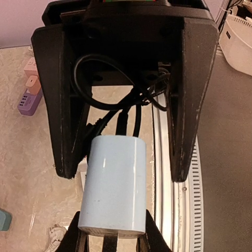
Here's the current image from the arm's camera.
Distance and direction, both horizontal and vertical, from the gripper's aim to the plug at column 113, row 184? Give it in centimetres.

0.1cm to the right, 3.4cm up

